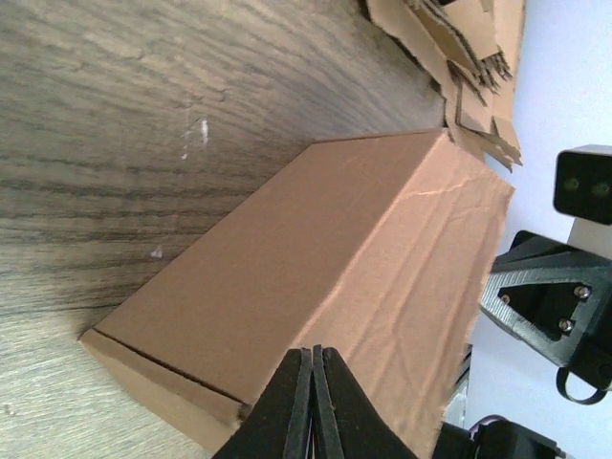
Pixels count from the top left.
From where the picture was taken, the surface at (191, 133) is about 180 millimetres away.
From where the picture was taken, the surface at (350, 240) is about 145 millimetres away.
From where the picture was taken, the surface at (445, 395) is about 122 millimetres away.
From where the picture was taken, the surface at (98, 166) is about 146 millimetres away.
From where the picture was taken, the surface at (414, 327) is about 131 millimetres away.
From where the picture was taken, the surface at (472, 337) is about 736 millimetres away.
